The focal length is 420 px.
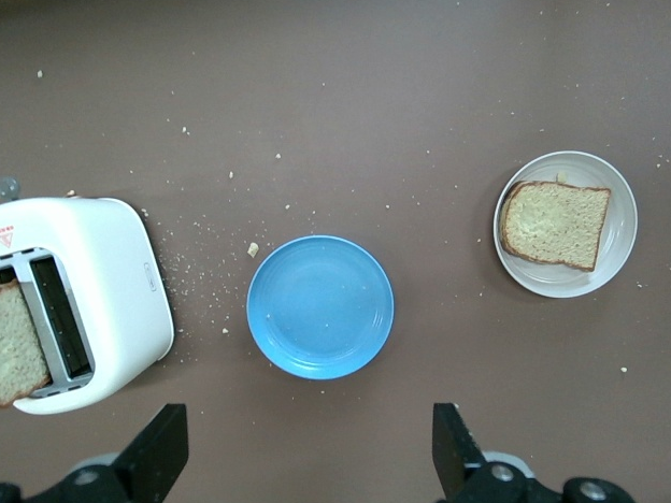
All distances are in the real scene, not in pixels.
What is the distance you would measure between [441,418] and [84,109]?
2.006 ft

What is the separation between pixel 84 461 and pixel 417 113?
0.685 metres

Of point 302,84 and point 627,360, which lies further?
point 627,360

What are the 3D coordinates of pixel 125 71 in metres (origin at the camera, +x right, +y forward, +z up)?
(-0.279, 0.552, 0.239)

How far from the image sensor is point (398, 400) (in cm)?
59.6

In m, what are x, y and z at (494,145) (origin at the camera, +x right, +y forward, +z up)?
(0.217, 0.568, 0.145)

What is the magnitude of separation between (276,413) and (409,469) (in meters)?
0.211

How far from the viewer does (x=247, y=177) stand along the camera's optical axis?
0.567 metres

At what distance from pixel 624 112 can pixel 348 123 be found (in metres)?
0.378

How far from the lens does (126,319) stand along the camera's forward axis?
0.452m

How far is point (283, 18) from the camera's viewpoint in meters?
0.550

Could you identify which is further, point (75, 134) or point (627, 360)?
point (627, 360)

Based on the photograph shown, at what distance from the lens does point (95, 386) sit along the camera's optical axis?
42.2 centimetres

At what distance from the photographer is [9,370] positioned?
386 mm

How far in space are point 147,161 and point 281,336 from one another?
0.983ft

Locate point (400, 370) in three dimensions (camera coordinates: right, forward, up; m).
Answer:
(0.093, 0.593, -0.170)

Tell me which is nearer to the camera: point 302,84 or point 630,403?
point 302,84

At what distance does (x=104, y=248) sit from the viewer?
44.9cm

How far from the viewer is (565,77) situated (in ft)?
1.840

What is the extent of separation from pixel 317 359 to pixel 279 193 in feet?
0.771

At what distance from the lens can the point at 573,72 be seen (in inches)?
22.06
